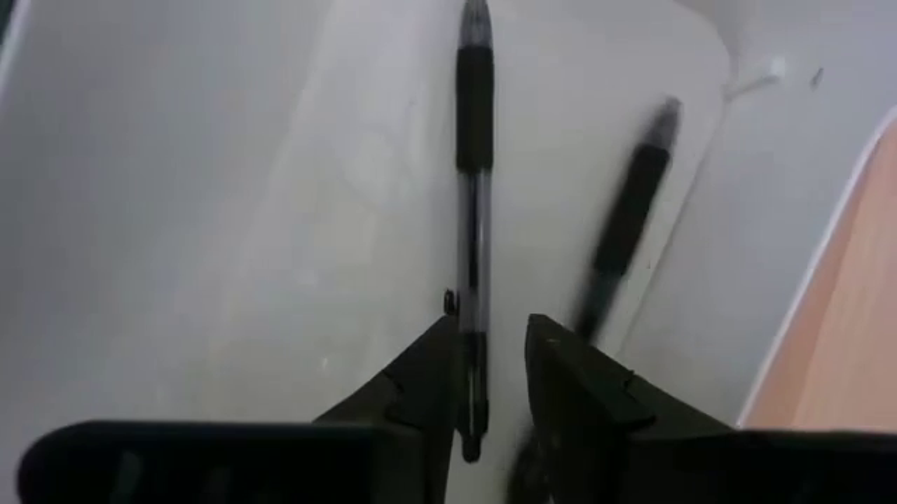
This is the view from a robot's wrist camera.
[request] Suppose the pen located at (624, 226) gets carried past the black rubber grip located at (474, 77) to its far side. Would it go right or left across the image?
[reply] left
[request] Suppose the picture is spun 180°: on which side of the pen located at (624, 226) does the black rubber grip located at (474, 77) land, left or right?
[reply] right
